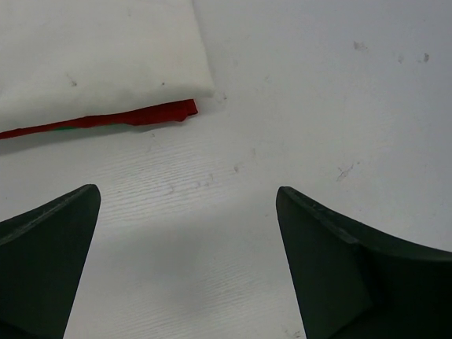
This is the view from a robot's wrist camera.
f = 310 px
[request] To grab the white cloth @ column 56, row 42, should the gripper move toward the left or right side of the image?
[reply] Left.
[request] Which side edge of the image, right or left, would the white cloth @ column 56, row 42 reach if pushed sideways along the longest route out?
[reply] Right.
